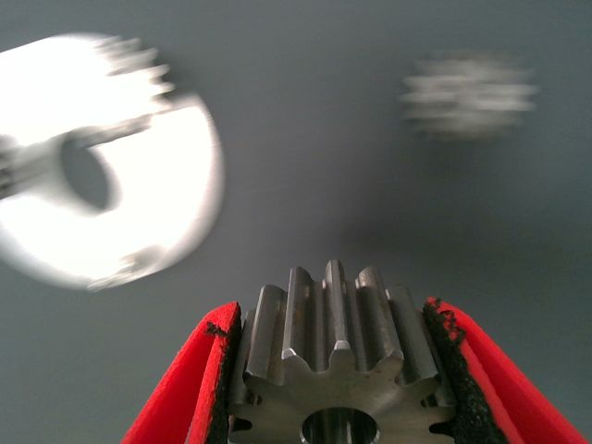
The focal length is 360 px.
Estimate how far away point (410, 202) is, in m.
0.21
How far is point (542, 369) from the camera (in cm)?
24.3
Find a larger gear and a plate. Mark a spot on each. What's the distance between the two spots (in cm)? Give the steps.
Larger gear: pixel (333, 365), depth ≈ 6.9 cm
Plate: pixel (177, 177), depth ≈ 19.7 cm
Gap across the image ≈ 9.1 cm
Depth gap = 19.7 − 6.9 = 12.8 cm
Total distance = √(gap across the image² + depth gap²) = √(9.1² + 12.8²) = 15.7 cm
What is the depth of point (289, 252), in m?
0.22
